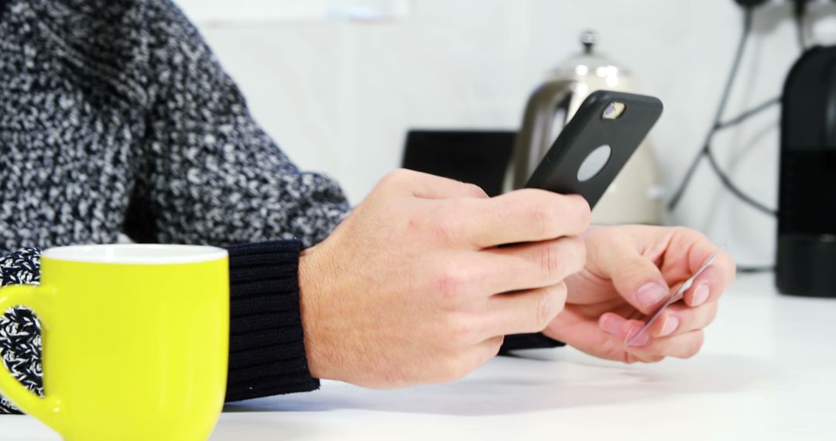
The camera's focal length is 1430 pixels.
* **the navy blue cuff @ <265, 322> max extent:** 0.088 m.
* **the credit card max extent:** 0.095 m.
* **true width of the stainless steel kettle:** 0.167 m.
